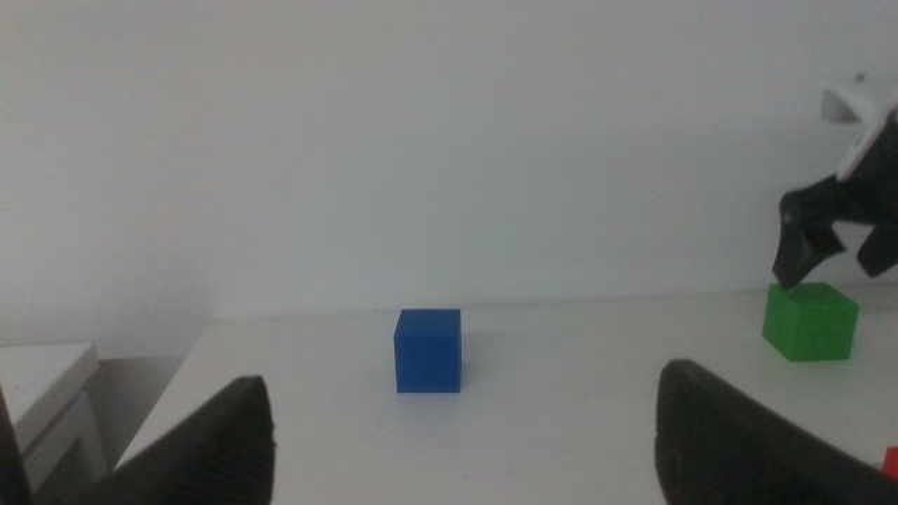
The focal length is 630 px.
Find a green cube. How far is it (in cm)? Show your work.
Position in the image: (811, 313)
Edges: (810, 284), (810, 361)
Apparent span = 361 − 284 = 77 px
Actual span ≈ 6.7 cm
Depth = focal length × actual span / apparent span = 630 × 6.7 / 77 = 54.8 cm
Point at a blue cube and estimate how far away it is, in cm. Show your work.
Position in the image: (428, 328)
Edges: (427, 310), (427, 392)
Apparent span = 392 − 310 = 82 px
Actual span ≈ 6.7 cm
Depth = focal length × actual span / apparent span = 630 × 6.7 / 82 = 51.5 cm
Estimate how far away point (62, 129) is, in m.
0.592
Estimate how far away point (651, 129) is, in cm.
61.5
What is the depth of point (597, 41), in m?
0.586
